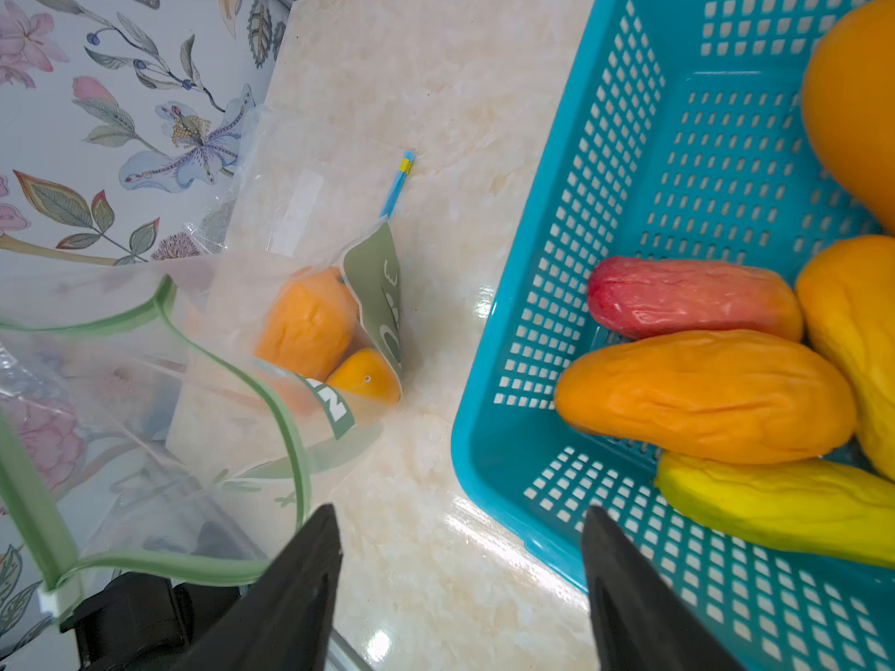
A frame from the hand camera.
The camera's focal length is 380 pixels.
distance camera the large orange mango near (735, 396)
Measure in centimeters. about 19.4 cm
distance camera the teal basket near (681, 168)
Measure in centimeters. about 27.9 cm
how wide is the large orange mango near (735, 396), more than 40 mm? yep
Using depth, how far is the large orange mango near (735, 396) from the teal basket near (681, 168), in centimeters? about 16.3 cm
